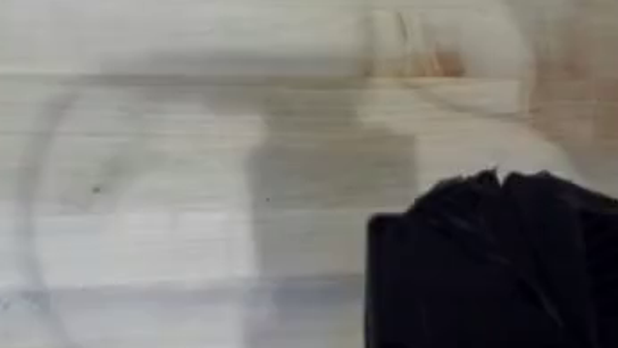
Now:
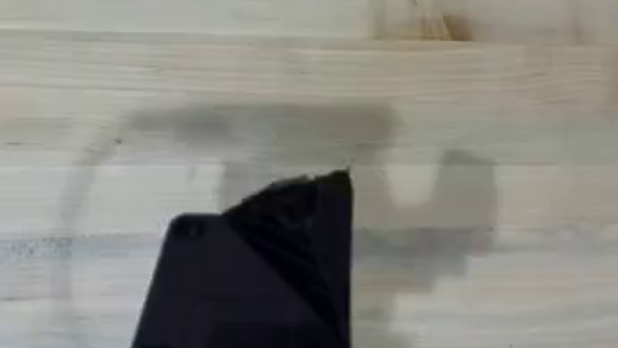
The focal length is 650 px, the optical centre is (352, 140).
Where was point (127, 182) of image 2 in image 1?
[105, 233]
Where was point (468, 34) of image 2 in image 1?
[461, 70]
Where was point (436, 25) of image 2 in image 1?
[428, 61]
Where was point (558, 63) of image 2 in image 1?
[552, 98]
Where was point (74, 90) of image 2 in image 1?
[44, 137]
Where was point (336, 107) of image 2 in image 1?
[323, 149]
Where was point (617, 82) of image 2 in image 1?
[611, 117]
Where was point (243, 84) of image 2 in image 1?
[226, 127]
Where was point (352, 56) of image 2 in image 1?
[340, 95]
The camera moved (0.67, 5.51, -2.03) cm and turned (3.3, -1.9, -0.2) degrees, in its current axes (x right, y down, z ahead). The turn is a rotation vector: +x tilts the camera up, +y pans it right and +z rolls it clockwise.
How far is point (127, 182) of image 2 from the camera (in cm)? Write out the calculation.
Match in image 1: (105, 233)
Lens distortion: small
Corrected for the turn = (105, 233) rotated by (-3.3, 1.9, 0.2) degrees = (127, 269)
Disparity in y = 269 - 182 = 87 px
Pixels from centre = 269 - 140 = 129 px
Depth = (focal length · move down - pixels from centre · move ahead) / disparity = (650 · 5.51 - 129 · (-2.03)) / 87 = (3581.5 - (-261.87)) / 87 = 3843.37 / 87 = 44.2 cm
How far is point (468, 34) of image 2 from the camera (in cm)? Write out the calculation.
Match in image 1: (461, 70)
Lens distortion: small
Corrected for the turn = (461, 70) rotated by (-3.3, 1.9, 0.2) degrees = (483, 108)
Disparity in y = 108 - 34 = 74 px
Pixels from centre = 108 - 140 = -32 px
Depth = (focal length · move down - pixels from centre · move ahead) / disparity = (650 · 5.51 - (-32) · (-2.03)) / 74 = (3581.5 - 64.96) / 74 = 3516.54 / 74 = 47.5 cm
